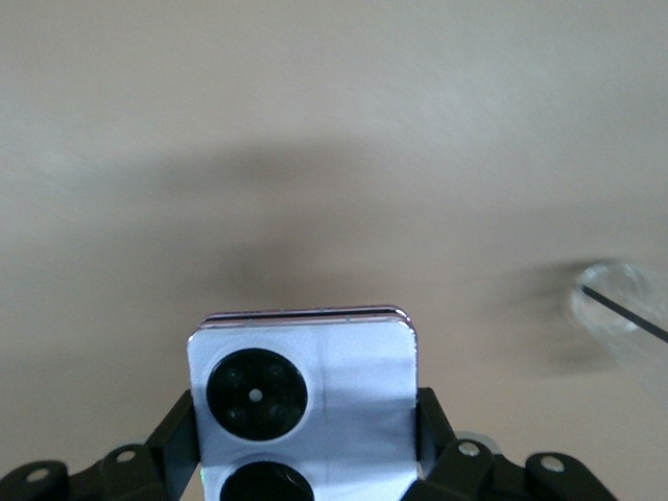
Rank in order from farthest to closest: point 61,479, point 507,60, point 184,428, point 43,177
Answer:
1. point 43,177
2. point 507,60
3. point 184,428
4. point 61,479

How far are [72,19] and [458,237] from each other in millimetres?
325

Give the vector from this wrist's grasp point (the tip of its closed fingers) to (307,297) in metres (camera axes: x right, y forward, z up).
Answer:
(-0.013, 0.171, 0.022)

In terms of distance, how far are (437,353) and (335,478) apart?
229 mm

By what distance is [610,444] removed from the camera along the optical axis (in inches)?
14.24

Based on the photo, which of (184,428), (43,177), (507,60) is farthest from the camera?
(43,177)

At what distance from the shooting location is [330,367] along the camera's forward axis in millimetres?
127

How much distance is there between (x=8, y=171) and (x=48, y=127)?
0.166 feet

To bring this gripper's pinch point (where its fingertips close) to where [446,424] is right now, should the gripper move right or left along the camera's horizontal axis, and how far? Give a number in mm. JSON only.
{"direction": "right", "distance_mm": 44}

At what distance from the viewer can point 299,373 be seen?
0.13 metres

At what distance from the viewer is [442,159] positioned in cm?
30.2

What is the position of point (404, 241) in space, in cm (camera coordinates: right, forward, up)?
(5.4, 32.0, 0.8)

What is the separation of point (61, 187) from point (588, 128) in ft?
1.33

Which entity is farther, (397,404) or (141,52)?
(141,52)

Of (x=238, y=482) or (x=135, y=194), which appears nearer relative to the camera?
(x=238, y=482)

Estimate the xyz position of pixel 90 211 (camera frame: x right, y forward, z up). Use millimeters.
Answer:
(-198, 322, 33)

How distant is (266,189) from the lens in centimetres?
31.2

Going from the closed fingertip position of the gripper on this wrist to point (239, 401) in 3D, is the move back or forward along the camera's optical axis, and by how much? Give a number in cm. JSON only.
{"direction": "back", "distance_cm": 3.8}

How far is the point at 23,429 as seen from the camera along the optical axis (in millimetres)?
379

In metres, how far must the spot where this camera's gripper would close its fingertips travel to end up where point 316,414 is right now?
0.04

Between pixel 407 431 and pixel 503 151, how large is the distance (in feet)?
0.78

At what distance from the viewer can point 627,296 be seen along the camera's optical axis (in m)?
0.32

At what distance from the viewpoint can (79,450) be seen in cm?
38.4

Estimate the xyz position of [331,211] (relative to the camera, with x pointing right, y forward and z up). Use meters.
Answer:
(-0.004, 0.316, 0.032)

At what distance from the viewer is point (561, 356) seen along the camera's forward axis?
34.1 cm

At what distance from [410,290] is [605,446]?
23.6 centimetres

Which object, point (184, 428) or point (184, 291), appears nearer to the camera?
point (184, 428)
